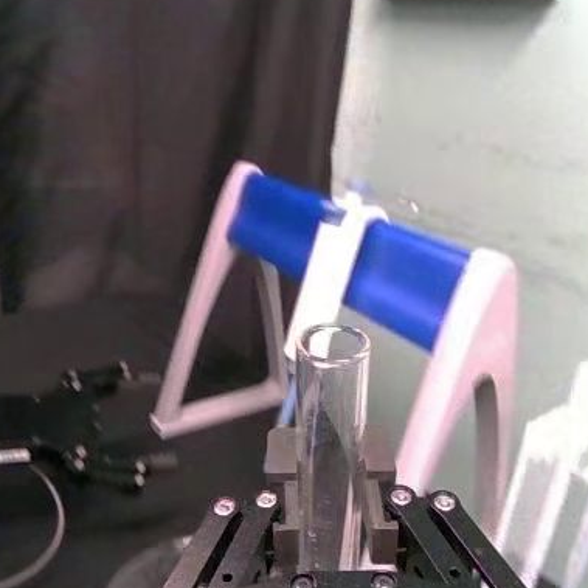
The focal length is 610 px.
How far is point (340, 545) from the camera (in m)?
0.141
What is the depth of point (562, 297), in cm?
75.3
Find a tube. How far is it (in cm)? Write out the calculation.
Position in the image: (332, 351)
Edges: (298, 447), (359, 447)
Span in pixels = 359 − 298 = 61 px
Real span ≈ 1.4 cm
Depth = focal length × real span ÷ span in pixels = 610 × 1.4 ÷ 61 = 14.0 cm
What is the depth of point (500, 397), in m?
0.420
